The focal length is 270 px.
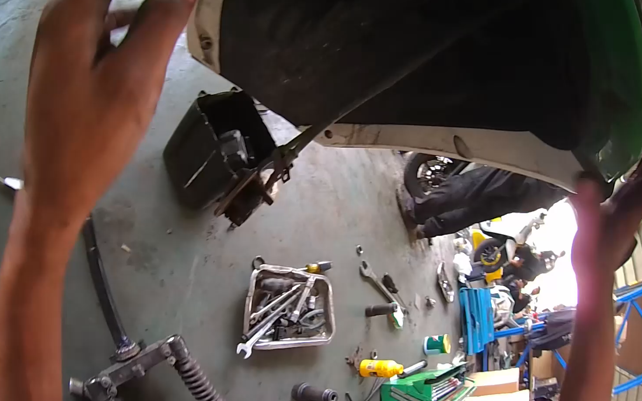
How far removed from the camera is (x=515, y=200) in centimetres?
113.4

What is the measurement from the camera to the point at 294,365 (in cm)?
62.9

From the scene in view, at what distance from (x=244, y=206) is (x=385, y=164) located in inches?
48.81

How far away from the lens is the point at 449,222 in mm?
1506

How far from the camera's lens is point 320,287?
782mm

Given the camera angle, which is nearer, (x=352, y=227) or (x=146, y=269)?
(x=146, y=269)

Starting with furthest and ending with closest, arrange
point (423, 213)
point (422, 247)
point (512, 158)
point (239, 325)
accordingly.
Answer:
point (422, 247) → point (423, 213) → point (239, 325) → point (512, 158)

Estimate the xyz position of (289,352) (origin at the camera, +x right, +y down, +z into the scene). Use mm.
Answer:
(-83, 397, 622)

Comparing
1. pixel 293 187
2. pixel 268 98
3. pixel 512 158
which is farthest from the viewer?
pixel 293 187

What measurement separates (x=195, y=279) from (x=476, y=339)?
2.067 meters

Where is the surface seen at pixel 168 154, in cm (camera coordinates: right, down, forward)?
(-34.7, -11.3, 53.9)

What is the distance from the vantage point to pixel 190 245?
0.545 meters

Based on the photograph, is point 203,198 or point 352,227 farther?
point 352,227

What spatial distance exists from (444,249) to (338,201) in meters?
1.370

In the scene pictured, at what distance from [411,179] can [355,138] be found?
1.193 meters

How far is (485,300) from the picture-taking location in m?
2.034

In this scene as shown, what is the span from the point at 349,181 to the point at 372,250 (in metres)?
0.311

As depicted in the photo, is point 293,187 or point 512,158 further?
point 293,187

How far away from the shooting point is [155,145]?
1.758 ft

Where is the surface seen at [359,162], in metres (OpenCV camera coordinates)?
(0.188, -0.185, 1.289)

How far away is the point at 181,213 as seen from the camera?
1.818 ft

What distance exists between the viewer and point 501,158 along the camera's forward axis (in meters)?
0.261

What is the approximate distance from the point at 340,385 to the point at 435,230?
3.630 ft
